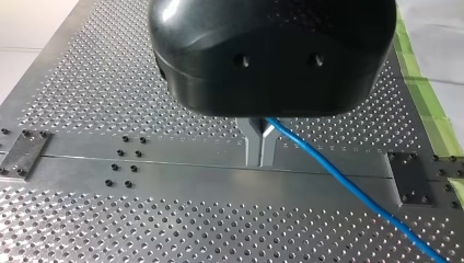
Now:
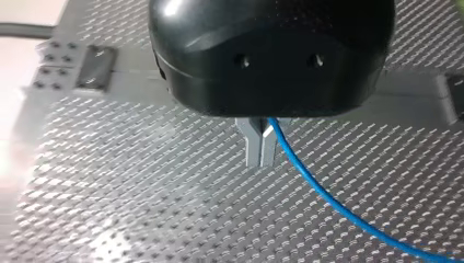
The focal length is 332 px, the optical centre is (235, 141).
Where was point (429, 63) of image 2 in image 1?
[377, 140]
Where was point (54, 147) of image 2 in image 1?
out of view
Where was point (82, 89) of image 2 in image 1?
[3, 175]
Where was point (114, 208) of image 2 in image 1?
out of view
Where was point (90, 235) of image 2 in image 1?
out of view
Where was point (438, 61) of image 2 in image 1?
[386, 139]
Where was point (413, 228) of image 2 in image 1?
out of view
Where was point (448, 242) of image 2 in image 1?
out of view
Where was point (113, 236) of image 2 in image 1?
out of view
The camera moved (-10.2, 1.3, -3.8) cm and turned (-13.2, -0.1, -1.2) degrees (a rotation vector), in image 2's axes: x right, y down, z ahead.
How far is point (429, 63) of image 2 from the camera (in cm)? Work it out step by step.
Same point in image 1: (377, 140)
Lens distortion: small
With the camera's turn undone = (377, 140) rotated by (13.2, 0.1, 1.2) degrees = (382, 65)
Shift in x = 382 - 429 = -47 px
Pixels from centre = 382 - 235 = 147 px
Depth = (focal length × move right - pixels from centre × move ahead) / shift = (332 × (-10.2) - 147 × (-3.8)) / (-47) = (-3386.4 - (-558.6)) / (-47) = -2827.8 / (-47) = 60.2 cm
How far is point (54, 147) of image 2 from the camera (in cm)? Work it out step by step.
Same point in image 1: out of view, so can't triangulate
Depth by eye ≈ 50.7 cm
